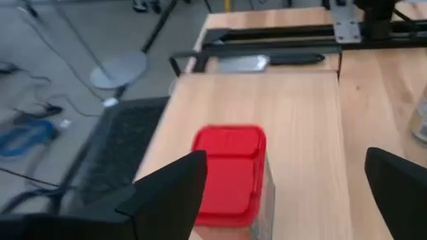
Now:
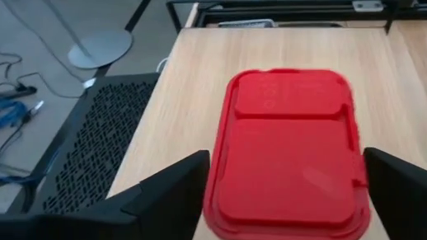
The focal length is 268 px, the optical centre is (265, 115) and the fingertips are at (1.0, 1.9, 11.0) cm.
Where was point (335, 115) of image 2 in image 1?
[251, 155]
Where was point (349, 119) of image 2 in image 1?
[258, 157]
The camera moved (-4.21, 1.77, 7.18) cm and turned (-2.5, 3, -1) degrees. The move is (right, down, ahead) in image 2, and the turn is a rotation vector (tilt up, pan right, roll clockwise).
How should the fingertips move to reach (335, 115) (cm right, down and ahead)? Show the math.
Same point in image 1: (251, 155)
Lens distortion: small
Corrected for the turn = (251, 155) rotated by (2.5, -3, 1) degrees = (236, 143)
Parallax in x = 236 - 335 = -99 px
Pixels from centre = 236 - 265 = -29 px
Depth = (focal length * move right - pixels from centre * move ahead) / parallax = (268 * (-4.21) - (-29) * 7.18) / (-99) = (-1128.28 - (-208.22)) / (-99) = -920.06 / (-99) = 9.3 cm
Right of the camera = (x - centre x) * depth / focal length = (335 - 265) * 9.3 / 268 = 2.4 cm
Down from the camera = (y - centre y) * depth / focal length = (115 - 115) * 9.3 / 268 = 0.0 cm
From the fingertips = (right, down, depth) - fingertips = (2.4, 0.0, 9.3) - (1.0, 1.9, 11.0) = (1.4, -1.9, -1.7) cm
Would closing now pinch that exact spot? no
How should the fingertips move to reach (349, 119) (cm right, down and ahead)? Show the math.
Same point in image 1: (258, 157)
Lens distortion: small
Corrected for the turn = (258, 157) rotated by (2.5, -3, 1) degrees = (243, 145)
Parallax in x = 243 - 349 = -106 px
Pixels from centre = 243 - 265 = -22 px
Depth = (focal length * move right - pixels from centre * move ahead) / parallax = (268 * (-4.21) - (-22) * 7.18) / (-106) = (-1128.28 - (-157.96)) / (-106) = -970.32 / (-106) = 9.2 cm
Right of the camera = (x - centre x) * depth / focal length = (349 - 265) * 9.2 / 268 = 2.9 cm
Down from the camera = (y - centre y) * depth / focal length = (119 - 115) * 9.2 / 268 = 0.1 cm
From the fingertips = (right, down, depth) - fingertips = (2.9, 0.1, 9.2) - (1.0, 1.9, 11.0) = (1.9, -1.8, -1.8) cm
Would closing now pinch that exact spot? no
